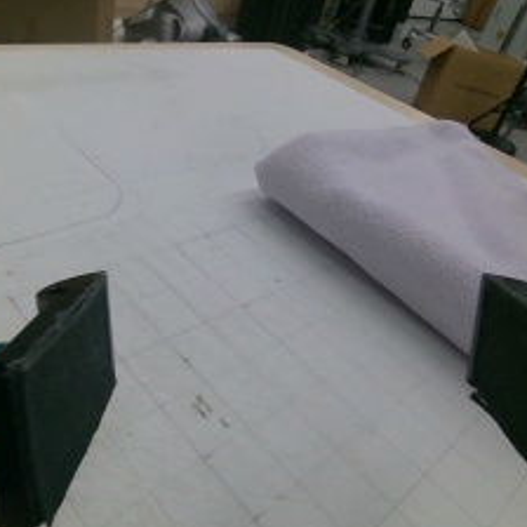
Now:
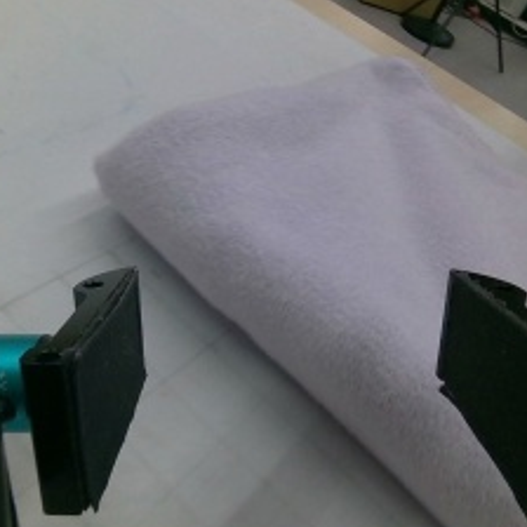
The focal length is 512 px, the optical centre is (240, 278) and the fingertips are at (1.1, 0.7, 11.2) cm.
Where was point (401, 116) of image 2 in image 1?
[448, 152]
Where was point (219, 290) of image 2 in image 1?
[335, 228]
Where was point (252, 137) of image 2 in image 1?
[352, 151]
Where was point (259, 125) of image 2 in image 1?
[356, 146]
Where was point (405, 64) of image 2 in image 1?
[453, 124]
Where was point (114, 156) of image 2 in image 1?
[269, 158]
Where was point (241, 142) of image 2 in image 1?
[345, 153]
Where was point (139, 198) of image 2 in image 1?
[286, 179]
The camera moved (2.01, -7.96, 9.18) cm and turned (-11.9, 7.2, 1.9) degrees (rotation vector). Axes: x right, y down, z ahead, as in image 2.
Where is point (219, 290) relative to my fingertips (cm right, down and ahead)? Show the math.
Same point in image 1: (335, 228)
Lens distortion: small
With the camera's turn undone = (335, 228) rotated by (11.9, -7.2, -1.9) degrees = (269, 116)
Parallax in y = 116 - 290 = -174 px
Pixels from centre = 116 - 278 = -162 px
Depth = (focal length * move down - pixels from centre * move ahead) / parallax = (512 * (-7.96) - (-162) * 9.18) / (-174) = (-4075.52 - (-1487.16)) / (-174) = -2588.36 / (-174) = 14.9 cm
Right of the camera = (x - centre x) * depth / focal length = (219 - 240) * 14.9 / 512 = -0.6 cm
Down from the camera = (y - centre y) * depth / focal length = (290 - 278) * 14.9 / 512 = 0.3 cm
From the fingertips = (right, down, depth) - fingertips = (-0.6, 0.3, 14.9) - (1.1, 0.7, 11.2) = (-1.7, -0.4, 3.7) cm
Between the fingers? no
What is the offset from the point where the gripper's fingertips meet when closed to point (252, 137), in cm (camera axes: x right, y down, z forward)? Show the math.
Same point in image 1: (352, 151)
Lens distortion: small
With the camera's turn undone = (352, 151) rotated by (11.9, -7.2, -1.9) degrees = (286, 31)
Parallax in y = 31 - 137 = -106 px
Pixels from centre = 31 - 278 = -247 px
Depth = (focal length * move down - pixels from centre * move ahead) / parallax = (512 * (-7.96) - (-247) * 9.18) / (-106) = (-4075.52 - (-2267.46)) / (-106) = -1808.06 / (-106) = 17.1 cm
Right of the camera = (x - centre x) * depth / focal length = (252 - 240) * 17.1 / 512 = 0.4 cm
Down from the camera = (y - centre y) * depth / focal length = (137 - 278) * 17.1 / 512 = -4.7 cm
From the fingertips = (right, down, depth) - fingertips = (0.4, -4.7, 17.1) - (1.1, 0.7, 11.2) = (-0.7, -5.4, 5.9) cm
Between the fingers? no
